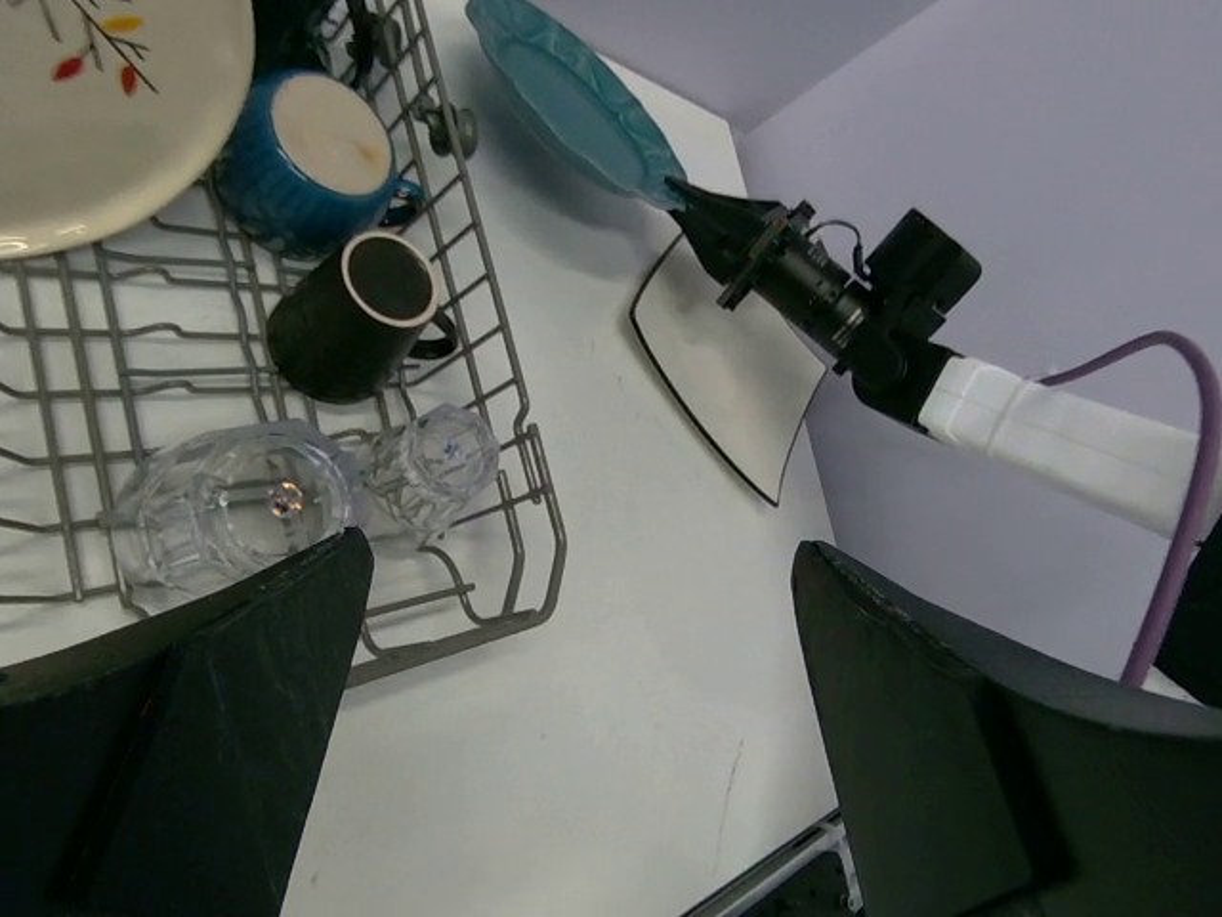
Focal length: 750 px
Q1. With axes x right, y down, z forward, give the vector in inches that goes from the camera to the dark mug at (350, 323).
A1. (-4.7, -2.5, 13.6)

